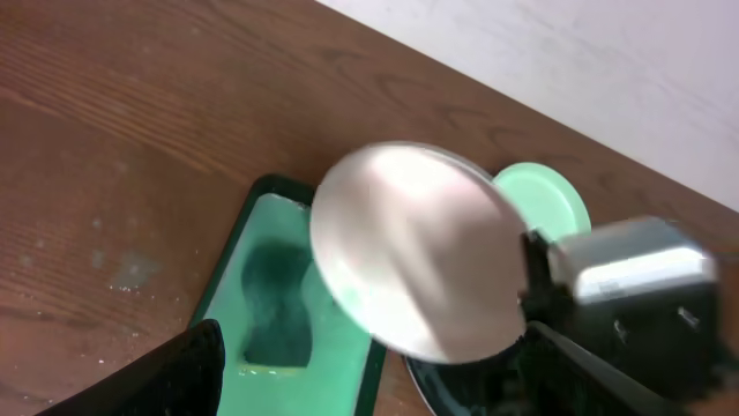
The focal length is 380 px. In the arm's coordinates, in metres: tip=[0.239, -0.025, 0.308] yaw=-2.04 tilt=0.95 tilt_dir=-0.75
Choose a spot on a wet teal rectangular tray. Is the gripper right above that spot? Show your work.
Wet teal rectangular tray: at (329, 388)
Where the gripper would land: (252, 371)
Error right in the image ≈ 0.077 m
Error up in the image ≈ -0.015 m
Image right, in the arm's axes = (cos(yaw), sin(yaw)) = (cos(-2.04), sin(-2.04)) = (-0.452, -0.892)
Image up, in the arm's axes = (-sin(yaw), cos(yaw)) = (0.892, -0.452)
Move = error right × image right + error up × image up = 0.077 × (-0.452, -0.892) + (-0.015) × (0.892, -0.452) = (-0.048, -0.062) m
New position = tip + move = (0.239, -0.025) + (-0.048, -0.062) = (0.191, -0.087) m
Distance to move = √((-0.048)² + (-0.062)²) = 0.078 m
Lined up (within 0.02 m)? 0.078 ≥ 0.02, so no
